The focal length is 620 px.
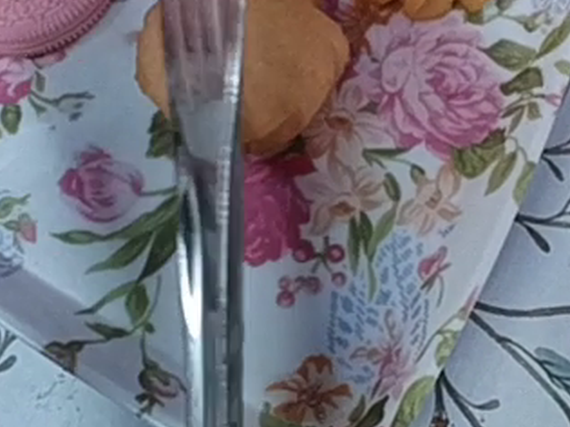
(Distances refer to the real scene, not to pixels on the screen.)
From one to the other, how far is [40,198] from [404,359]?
0.086 meters

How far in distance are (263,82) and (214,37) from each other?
1.30 inches

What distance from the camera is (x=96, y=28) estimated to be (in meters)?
0.141

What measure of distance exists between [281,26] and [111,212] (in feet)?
0.174

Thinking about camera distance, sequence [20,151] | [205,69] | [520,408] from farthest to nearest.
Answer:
[20,151], [520,408], [205,69]

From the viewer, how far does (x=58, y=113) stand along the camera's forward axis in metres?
0.137

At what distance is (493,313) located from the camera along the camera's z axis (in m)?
0.119

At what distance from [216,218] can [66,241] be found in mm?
61

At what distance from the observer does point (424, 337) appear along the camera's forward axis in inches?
4.25

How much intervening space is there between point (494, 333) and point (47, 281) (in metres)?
0.095

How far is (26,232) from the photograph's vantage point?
130mm

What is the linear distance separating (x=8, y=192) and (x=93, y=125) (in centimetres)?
2.5

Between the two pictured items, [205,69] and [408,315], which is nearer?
[205,69]

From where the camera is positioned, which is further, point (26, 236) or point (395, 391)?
point (26, 236)

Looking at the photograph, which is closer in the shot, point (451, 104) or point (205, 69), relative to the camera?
point (205, 69)

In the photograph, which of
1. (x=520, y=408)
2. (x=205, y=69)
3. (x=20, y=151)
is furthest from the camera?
(x=20, y=151)

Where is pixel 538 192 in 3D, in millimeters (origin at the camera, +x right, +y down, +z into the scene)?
(54, -5, 125)

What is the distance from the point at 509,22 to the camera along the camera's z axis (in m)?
0.132

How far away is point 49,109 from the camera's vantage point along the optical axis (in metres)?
0.137

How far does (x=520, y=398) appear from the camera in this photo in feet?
0.377

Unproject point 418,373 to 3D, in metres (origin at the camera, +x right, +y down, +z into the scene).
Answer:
(0.023, 0.027, 0.102)

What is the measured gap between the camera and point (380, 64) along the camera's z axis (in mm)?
132

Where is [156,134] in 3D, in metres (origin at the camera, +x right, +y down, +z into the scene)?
(-0.028, -0.017, 0.133)
